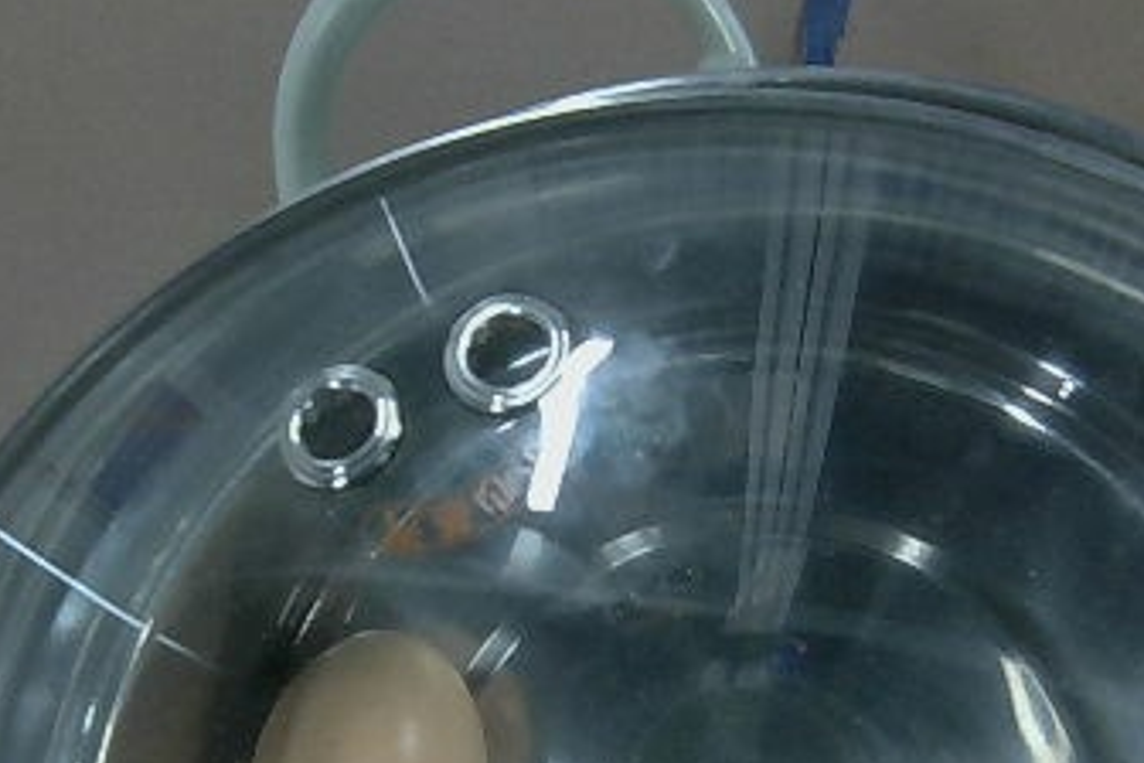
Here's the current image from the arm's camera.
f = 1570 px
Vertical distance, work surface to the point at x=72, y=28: 0 mm
